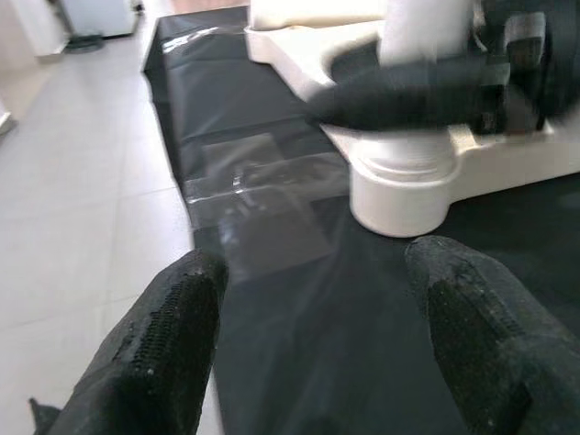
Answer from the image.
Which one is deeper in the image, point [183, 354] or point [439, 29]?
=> point [439, 29]
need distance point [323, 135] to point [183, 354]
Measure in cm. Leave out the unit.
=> 28.0
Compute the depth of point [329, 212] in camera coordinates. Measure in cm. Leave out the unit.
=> 24.8
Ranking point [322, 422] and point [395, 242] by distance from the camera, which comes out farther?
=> point [395, 242]
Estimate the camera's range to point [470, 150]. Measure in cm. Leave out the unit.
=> 21.3
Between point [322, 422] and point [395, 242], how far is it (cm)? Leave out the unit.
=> 11.0
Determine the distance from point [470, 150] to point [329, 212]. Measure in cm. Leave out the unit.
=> 9.3
